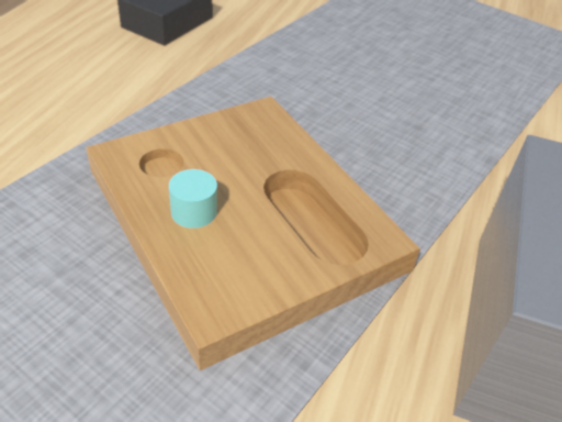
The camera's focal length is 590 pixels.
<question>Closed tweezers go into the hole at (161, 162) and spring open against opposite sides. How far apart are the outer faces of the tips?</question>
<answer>0.024 m</answer>
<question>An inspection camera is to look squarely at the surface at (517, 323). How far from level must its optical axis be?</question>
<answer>0°</answer>
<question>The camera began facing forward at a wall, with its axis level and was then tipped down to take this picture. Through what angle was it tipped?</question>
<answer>44°</answer>
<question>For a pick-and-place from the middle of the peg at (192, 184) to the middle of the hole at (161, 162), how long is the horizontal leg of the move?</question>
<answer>0.043 m</answer>
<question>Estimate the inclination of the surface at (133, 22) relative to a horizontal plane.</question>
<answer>90°</answer>
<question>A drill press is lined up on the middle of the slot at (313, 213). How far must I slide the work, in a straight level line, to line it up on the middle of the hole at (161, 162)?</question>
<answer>0.089 m</answer>
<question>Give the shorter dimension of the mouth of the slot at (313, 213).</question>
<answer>0.031 m</answer>
